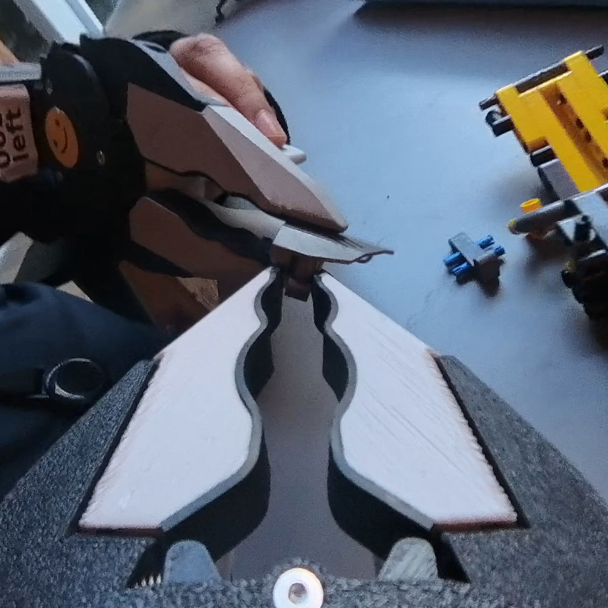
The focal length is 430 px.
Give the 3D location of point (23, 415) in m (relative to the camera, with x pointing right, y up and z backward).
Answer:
(-0.134, -0.054, -0.203)

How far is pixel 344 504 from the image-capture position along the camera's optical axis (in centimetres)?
7.2

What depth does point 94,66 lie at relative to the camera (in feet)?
0.59

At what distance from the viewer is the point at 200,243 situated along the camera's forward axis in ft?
0.57

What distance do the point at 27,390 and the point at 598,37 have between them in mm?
370

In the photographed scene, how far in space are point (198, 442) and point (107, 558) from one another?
22mm

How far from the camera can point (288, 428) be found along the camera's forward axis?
0.632ft

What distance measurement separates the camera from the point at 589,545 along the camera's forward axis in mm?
60

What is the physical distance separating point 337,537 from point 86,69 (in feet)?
0.68

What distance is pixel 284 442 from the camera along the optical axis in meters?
0.19

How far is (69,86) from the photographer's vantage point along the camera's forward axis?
18.5 centimetres

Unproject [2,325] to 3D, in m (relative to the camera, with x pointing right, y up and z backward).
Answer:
(-0.170, -0.014, -0.242)

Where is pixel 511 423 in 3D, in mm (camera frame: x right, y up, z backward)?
(38, -23, -80)

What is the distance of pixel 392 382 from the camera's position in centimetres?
8.9

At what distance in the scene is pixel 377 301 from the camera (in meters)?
0.21
